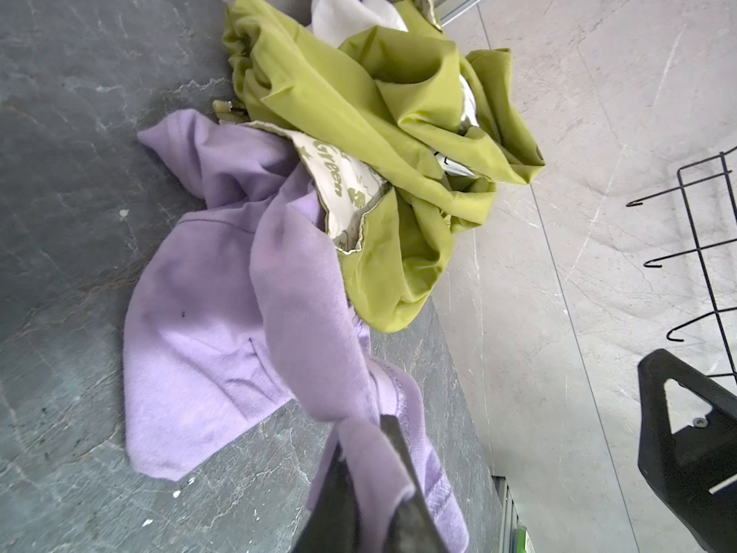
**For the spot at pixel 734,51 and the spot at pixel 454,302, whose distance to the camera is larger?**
The spot at pixel 454,302 is more distant.

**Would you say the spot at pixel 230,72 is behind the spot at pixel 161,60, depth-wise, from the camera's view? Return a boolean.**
True

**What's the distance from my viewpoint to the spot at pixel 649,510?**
That's 49.1 cm.

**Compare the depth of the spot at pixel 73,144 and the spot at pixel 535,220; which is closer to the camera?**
The spot at pixel 73,144 is nearer the lens.

